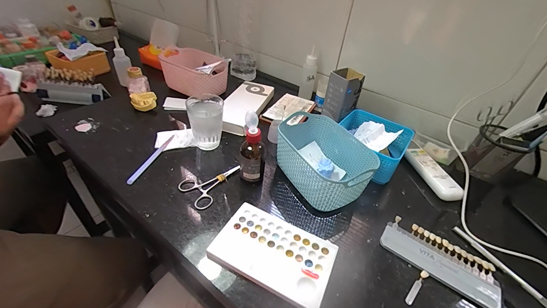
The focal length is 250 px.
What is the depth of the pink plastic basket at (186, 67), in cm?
65.5
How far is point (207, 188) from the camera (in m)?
0.415
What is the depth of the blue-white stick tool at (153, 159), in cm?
45.2
